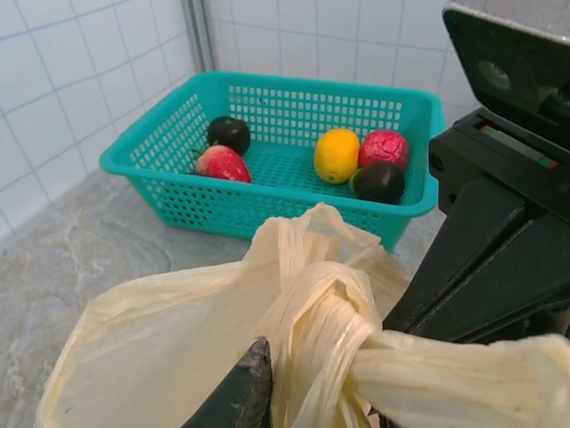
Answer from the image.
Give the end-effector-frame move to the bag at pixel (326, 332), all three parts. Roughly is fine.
right by 0 mm; up by 11 mm; back by 2 mm
